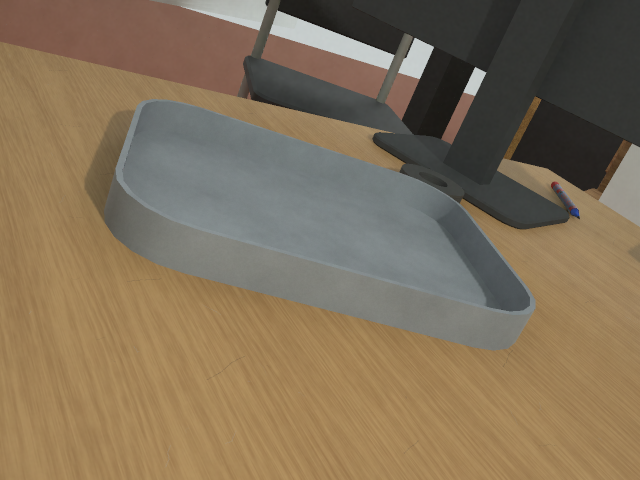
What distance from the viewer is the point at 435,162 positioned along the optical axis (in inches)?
31.55

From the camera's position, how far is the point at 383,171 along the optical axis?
622 mm

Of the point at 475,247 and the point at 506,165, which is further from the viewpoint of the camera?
the point at 506,165

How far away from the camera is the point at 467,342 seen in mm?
433

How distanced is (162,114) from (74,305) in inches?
10.80

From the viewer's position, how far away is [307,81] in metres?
1.828

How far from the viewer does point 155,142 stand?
0.536 m

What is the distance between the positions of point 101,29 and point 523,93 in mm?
3135

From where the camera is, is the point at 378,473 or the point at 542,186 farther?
the point at 542,186

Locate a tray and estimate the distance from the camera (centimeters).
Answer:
[311, 221], 51.3 centimeters

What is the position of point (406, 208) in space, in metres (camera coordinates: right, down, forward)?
(0.080, -0.029, 0.628)

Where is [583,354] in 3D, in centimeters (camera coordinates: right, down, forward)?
(19.0, 8.3, 49.2)

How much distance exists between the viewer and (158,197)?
44.9 cm

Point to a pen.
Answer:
(565, 199)

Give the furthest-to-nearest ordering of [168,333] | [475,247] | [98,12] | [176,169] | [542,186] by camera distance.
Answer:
[98,12]
[542,186]
[475,247]
[176,169]
[168,333]

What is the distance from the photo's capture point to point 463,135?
2.606 feet

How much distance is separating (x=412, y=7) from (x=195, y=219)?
535mm

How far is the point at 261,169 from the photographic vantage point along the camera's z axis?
573 millimetres

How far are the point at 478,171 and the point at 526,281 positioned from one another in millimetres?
232
